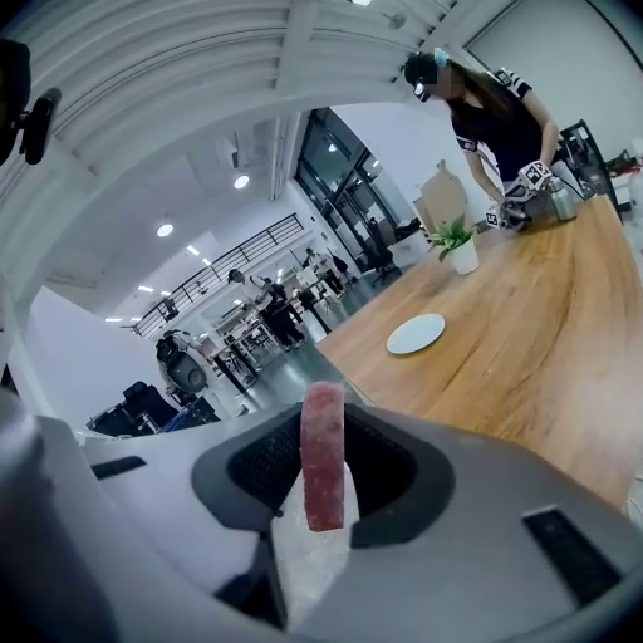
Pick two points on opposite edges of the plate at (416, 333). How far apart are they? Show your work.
Physical span ≈ 16.0 cm
Edge pixels: (387, 349), (444, 320)
Span in the image = √((444 − 387)² + (349 − 320)²) = 64 px
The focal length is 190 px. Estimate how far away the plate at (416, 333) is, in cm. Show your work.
Distance = focal length × physical span ÷ span in the image = 190 × 16.0 ÷ 64 = 47.5 cm
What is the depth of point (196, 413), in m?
1.022
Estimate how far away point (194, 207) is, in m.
5.019
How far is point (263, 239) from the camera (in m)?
6.101
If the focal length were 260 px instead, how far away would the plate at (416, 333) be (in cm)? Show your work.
Distance = focal length × physical span ÷ span in the image = 260 × 16.0 ÷ 64 = 65.0 cm
